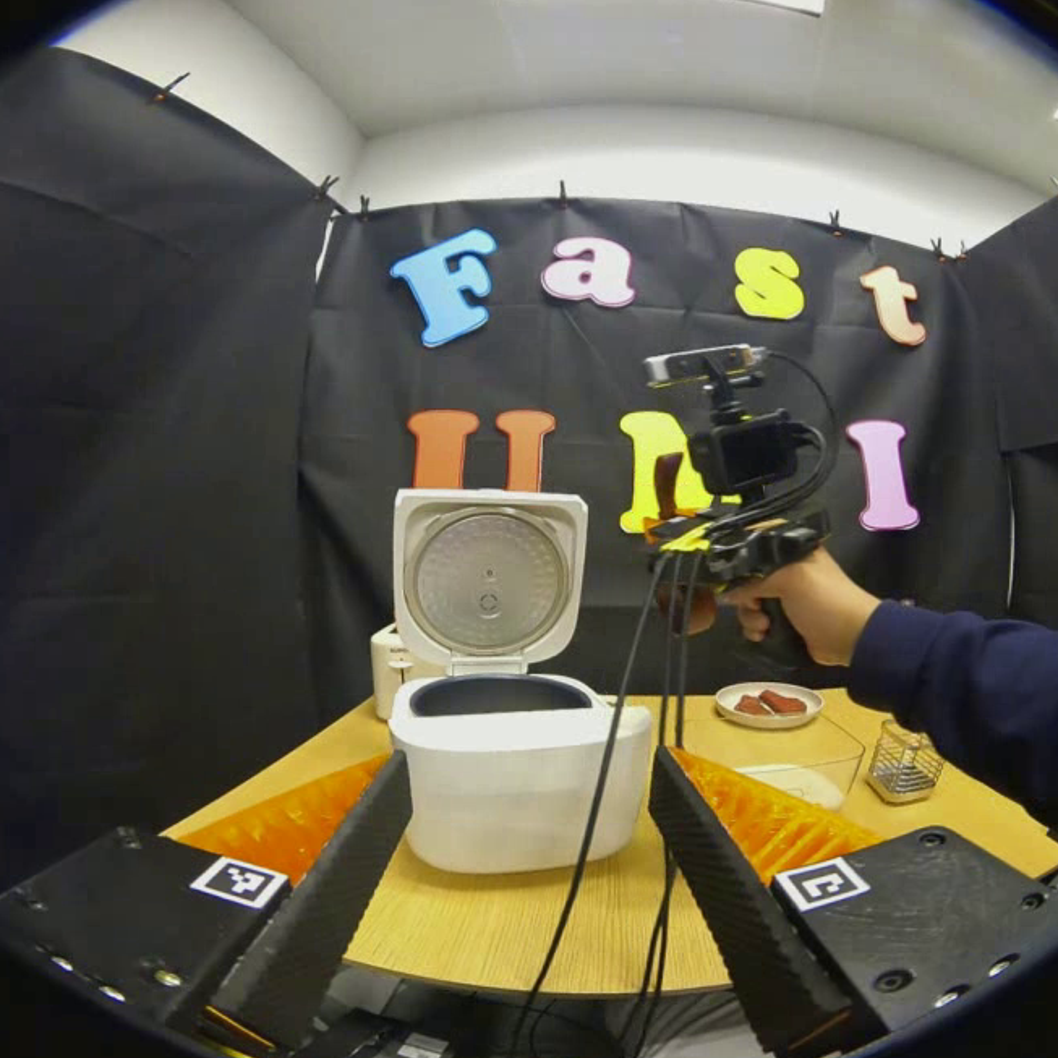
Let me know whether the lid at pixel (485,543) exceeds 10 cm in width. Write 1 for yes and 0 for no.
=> 1
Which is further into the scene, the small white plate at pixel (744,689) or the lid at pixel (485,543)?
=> the small white plate
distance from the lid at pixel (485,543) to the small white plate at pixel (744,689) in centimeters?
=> 62.7 cm
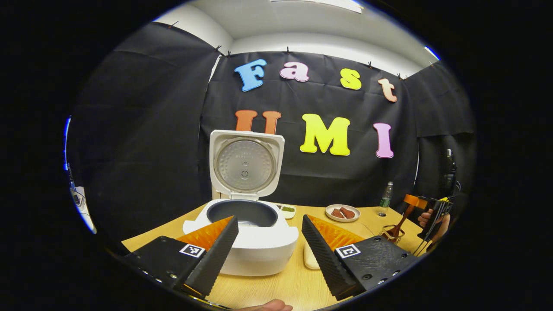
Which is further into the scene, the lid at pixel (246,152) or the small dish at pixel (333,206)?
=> the small dish
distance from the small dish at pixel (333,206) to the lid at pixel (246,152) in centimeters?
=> 60.6 cm
